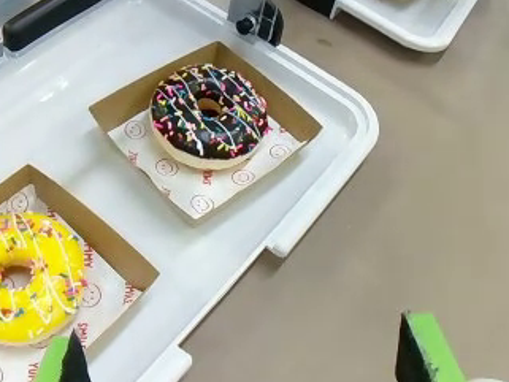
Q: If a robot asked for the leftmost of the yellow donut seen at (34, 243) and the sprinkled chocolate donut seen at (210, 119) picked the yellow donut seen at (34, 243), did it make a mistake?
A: No.
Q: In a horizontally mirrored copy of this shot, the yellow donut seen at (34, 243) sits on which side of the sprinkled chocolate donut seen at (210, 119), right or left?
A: Right.
